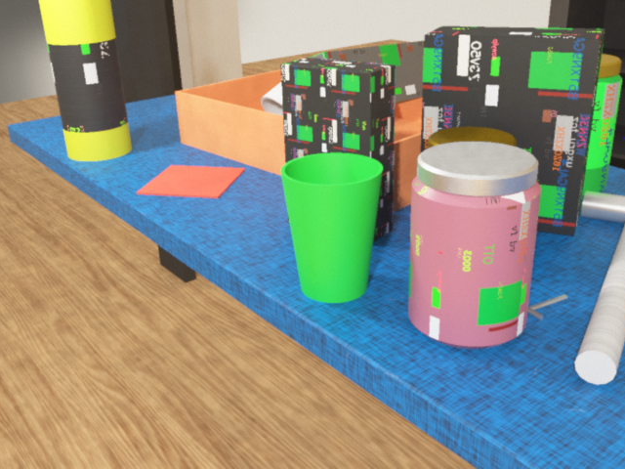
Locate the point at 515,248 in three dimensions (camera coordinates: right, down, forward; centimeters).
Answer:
(13.4, 0.9, 45.6)

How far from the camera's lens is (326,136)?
2.093ft

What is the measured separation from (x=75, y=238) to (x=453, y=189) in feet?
7.73

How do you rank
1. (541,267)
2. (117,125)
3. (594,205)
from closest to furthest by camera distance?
(541,267)
(594,205)
(117,125)

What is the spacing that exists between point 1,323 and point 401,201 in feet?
5.50

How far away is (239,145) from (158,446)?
896 millimetres

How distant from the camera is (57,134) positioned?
1.06 m

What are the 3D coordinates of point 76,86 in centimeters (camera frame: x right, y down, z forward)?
(-30.7, -19.3, 88.6)

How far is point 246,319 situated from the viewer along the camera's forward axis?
2.01 metres

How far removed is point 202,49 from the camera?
2.54m

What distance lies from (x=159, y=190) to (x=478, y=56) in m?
0.39

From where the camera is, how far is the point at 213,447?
151.2 centimetres

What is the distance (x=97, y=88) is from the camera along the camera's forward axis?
89.4 cm

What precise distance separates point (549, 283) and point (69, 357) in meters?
1.57

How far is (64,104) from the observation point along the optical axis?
0.90 m

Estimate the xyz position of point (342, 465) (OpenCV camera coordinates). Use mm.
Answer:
(63, 489, 1448)

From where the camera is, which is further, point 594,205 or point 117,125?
point 117,125

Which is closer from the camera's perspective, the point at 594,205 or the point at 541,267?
the point at 541,267

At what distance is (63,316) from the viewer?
6.747 feet

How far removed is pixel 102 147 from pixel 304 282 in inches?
19.02

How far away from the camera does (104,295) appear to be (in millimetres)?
2166

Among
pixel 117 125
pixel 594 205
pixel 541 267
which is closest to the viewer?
pixel 541 267
